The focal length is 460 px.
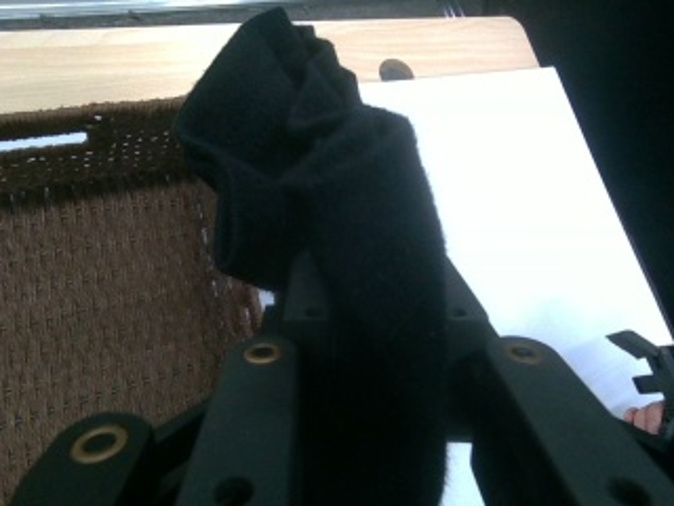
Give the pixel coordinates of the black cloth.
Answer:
(340, 211)

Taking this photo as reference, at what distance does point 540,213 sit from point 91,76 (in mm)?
536

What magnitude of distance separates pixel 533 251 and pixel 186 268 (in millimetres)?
408

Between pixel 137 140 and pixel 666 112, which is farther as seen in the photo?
pixel 666 112

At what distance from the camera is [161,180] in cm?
42.2

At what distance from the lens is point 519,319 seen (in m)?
0.53

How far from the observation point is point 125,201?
1.334 ft

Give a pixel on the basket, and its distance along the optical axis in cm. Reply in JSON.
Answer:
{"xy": [34, 306], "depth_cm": 36.3}

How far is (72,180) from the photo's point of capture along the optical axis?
392 millimetres

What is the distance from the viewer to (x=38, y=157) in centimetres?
34.2

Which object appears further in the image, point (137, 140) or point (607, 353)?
point (607, 353)

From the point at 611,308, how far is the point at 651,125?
1.859ft

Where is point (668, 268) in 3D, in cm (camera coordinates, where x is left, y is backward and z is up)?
(-63.9, -89.6, -3.1)

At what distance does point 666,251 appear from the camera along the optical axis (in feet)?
2.96

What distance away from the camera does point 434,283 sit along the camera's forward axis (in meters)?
0.07

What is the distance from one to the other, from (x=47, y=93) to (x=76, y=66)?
0.138 ft

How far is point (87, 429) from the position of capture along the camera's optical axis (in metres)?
0.06

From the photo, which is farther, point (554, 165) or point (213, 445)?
point (554, 165)

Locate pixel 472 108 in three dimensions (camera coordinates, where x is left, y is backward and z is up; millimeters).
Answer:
(-173, -589, 185)
